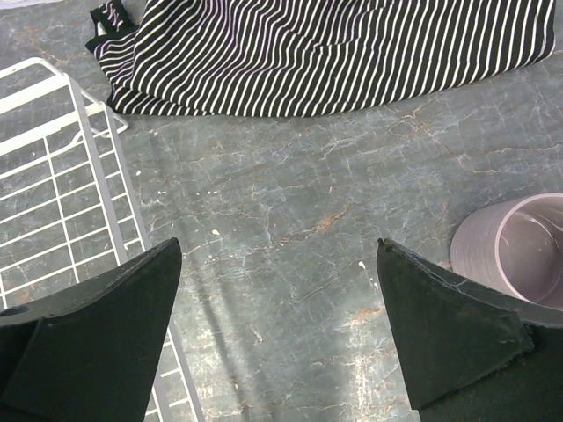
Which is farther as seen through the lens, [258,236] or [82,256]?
[82,256]

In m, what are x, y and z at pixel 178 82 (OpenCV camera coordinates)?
(-0.118, -0.149, 0.391)

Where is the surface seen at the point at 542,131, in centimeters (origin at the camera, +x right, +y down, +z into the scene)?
(26.8, -8.3, 34.8)

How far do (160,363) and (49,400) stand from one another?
330mm

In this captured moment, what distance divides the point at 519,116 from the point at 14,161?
599 mm

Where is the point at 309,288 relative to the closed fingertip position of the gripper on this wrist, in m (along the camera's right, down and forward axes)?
(0.031, 0.062, 0.205)

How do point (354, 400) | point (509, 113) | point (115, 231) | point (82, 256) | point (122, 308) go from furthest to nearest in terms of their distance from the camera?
point (82, 256) → point (509, 113) → point (354, 400) → point (115, 231) → point (122, 308)

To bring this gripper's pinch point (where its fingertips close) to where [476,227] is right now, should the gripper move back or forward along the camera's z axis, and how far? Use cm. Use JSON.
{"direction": "forward", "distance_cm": 14.7}

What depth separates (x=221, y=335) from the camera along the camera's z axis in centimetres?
36.0

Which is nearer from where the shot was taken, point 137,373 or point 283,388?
point 137,373

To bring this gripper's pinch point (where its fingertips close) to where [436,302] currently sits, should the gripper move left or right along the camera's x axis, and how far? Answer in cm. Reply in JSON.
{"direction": "right", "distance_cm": 4.4}

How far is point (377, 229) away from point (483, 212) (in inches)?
3.82

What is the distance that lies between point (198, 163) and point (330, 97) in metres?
0.167

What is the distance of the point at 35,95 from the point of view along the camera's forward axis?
327mm

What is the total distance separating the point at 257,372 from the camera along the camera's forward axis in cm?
34.8

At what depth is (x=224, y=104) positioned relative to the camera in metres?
0.390

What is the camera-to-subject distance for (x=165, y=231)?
1.279 feet

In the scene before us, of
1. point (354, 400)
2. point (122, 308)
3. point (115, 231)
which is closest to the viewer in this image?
point (122, 308)

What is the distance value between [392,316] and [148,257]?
92mm

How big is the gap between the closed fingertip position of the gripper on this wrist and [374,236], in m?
0.227

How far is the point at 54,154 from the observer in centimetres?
38.6

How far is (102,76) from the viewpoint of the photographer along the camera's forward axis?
441mm

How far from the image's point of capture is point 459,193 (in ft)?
1.147

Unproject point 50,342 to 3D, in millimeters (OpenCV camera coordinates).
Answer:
(-44, 25, 65)

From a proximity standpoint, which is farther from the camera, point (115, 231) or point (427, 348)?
point (115, 231)

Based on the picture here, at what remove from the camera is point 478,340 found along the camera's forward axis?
2.91 inches

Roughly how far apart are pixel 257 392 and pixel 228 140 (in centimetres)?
27.3
